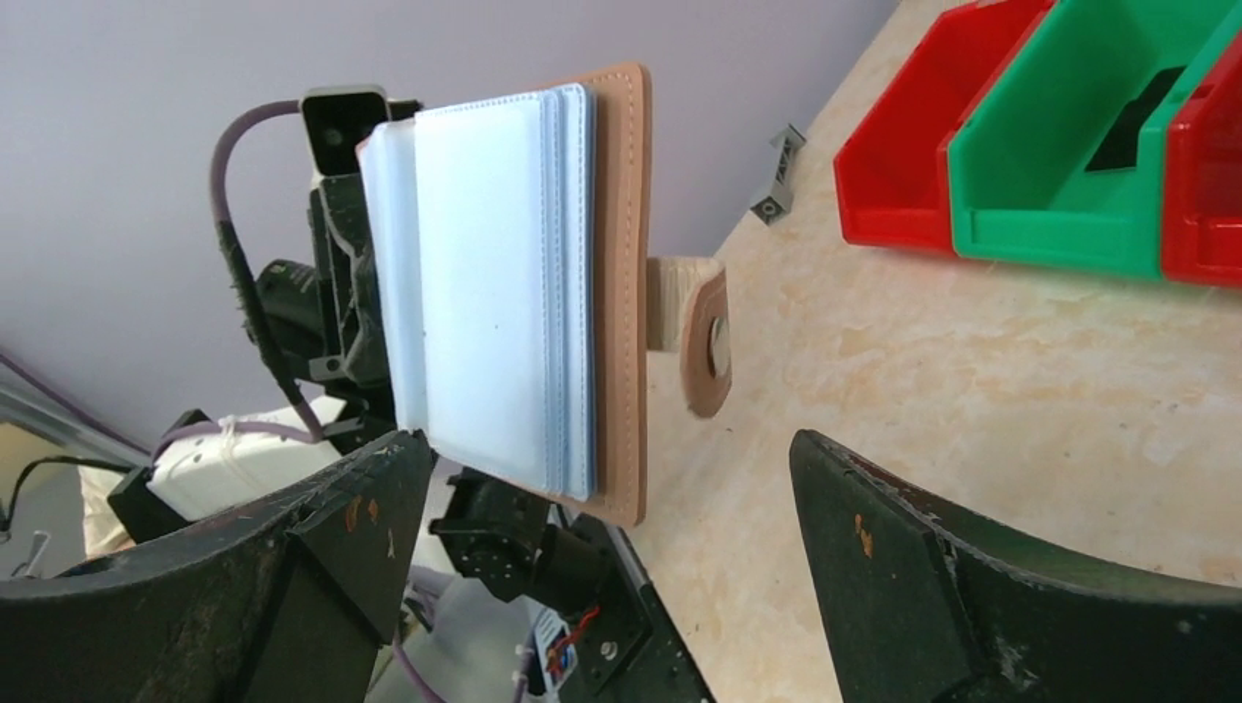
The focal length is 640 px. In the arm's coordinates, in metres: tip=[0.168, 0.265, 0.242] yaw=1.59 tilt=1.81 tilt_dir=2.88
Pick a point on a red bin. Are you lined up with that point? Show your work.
Red bin: at (1201, 227)
Spot straight below the gripper: (604, 443)
Offset right in the image: about 0.172 m
Offset up in the image: about 0.130 m
Image right, in the arm's axes = (cos(yaw), sin(yaw)) = (cos(1.59), sin(1.59)) = (-0.019, 1.000)
Image up, in the arm's axes = (-sin(yaw), cos(yaw)) = (-1.000, -0.019)
Move = offset right * image right + offset up * image up = 0.172 * (-0.019, 1.000) + 0.130 * (-1.000, -0.019) = (-0.133, 0.170) m
New position = tip + move = (0.168, 0.265) + (-0.133, 0.170) = (0.035, 0.435) m
Distance to move = sqrt((-0.133)^2 + 0.170^2) = 0.216 m
Lined up (within 0.02 m)? 0.216 >= 0.02, so no
